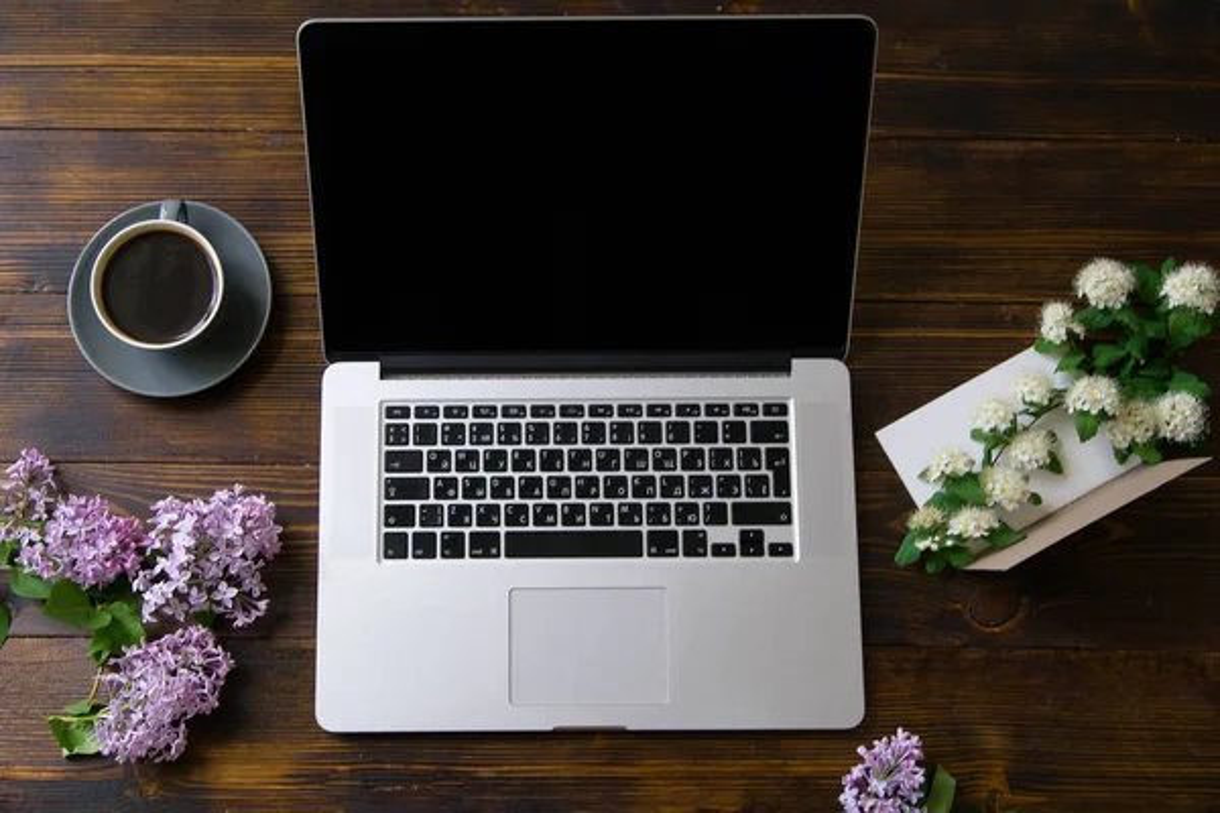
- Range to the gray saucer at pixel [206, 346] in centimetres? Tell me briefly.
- I'd say 121.9 centimetres.
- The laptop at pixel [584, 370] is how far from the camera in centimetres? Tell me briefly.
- Looks like 119.8 centimetres.
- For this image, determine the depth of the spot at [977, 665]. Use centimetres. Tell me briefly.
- The camera is 119.5 centimetres from the spot at [977, 665].
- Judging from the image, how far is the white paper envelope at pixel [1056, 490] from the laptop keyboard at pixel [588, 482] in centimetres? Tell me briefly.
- Roughly 31.0 centimetres in a straight line.
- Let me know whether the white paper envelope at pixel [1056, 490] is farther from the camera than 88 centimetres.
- Yes.
